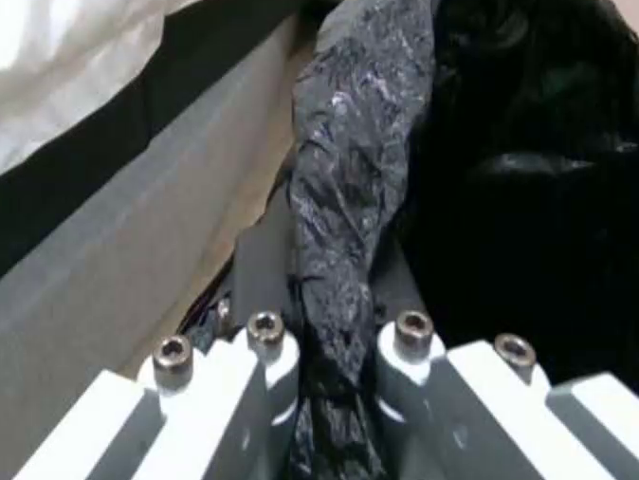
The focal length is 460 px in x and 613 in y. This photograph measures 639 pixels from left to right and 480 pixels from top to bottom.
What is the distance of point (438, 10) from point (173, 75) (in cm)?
48.5

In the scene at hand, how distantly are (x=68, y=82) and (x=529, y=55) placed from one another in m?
0.32

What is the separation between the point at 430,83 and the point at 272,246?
0.05 meters

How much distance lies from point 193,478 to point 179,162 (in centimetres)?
53.9

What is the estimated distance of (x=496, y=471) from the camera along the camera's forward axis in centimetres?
7.6

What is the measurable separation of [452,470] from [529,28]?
119 mm

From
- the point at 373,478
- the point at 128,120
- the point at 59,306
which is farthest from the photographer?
the point at 128,120

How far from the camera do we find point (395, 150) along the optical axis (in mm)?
115

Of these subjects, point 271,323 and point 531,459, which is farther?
point 271,323

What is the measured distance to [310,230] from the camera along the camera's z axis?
0.344 feet

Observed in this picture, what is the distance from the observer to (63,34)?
1.013 ft

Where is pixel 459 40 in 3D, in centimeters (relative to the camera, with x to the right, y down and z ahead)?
(4.4, -4.8, 15.0)

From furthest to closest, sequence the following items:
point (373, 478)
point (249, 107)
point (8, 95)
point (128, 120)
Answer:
point (249, 107) > point (128, 120) > point (8, 95) > point (373, 478)

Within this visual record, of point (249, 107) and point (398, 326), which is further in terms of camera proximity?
point (249, 107)

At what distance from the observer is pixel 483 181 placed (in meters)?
0.19

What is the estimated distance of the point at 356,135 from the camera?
0.11 meters

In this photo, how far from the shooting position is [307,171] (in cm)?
10.9

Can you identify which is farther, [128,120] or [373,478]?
[128,120]

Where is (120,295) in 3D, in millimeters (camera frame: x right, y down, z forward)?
(-229, 48, 512)

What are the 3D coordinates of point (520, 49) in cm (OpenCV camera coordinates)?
(6.7, -4.8, 16.1)

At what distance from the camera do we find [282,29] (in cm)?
95.8

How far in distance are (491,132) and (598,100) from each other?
0.04 metres

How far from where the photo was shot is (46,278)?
409 millimetres
